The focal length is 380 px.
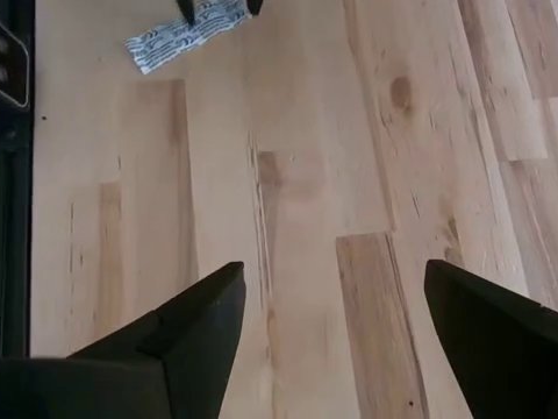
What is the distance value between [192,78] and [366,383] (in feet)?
0.749

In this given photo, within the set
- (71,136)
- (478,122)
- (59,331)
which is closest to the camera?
(59,331)

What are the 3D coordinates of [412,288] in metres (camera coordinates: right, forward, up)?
(0.088, 0.241, -0.052)

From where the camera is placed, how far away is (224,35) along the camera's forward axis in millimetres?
271

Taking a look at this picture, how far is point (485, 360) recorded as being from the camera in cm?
7.5

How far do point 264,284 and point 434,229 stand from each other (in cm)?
12.1

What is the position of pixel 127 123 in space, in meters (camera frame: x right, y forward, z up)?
(-0.097, 0.251, 0.055)

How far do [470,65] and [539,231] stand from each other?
0.448 feet

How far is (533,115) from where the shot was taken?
0.278 m

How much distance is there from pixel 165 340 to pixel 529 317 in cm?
6.5

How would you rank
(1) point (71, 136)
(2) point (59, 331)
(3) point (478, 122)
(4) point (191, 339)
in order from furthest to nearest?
(3) point (478, 122) > (1) point (71, 136) > (2) point (59, 331) > (4) point (191, 339)

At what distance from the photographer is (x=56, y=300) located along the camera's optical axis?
224 millimetres

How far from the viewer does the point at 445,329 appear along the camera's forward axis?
0.297ft

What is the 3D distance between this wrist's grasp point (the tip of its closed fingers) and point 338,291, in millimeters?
135

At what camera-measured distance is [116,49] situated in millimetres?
261

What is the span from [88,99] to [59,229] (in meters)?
0.086

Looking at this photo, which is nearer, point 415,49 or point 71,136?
point 71,136

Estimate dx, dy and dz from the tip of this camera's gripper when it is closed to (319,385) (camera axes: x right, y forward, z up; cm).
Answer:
(0.6, 11.6, -8.7)

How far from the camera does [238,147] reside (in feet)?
0.831

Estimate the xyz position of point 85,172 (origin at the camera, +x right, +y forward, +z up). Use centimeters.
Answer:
(-11.9, 24.1, 2.3)

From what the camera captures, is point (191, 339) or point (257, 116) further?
point (257, 116)

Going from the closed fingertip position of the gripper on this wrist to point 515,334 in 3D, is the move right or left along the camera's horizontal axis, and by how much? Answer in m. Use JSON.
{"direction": "right", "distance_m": 0.024}

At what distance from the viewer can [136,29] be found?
26.6cm

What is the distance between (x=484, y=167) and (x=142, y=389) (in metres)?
0.277

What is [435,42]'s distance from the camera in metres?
0.285

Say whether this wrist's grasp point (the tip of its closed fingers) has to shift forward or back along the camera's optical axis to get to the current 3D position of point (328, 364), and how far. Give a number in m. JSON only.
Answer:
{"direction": "forward", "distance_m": 0.119}

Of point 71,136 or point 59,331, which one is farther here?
point 71,136
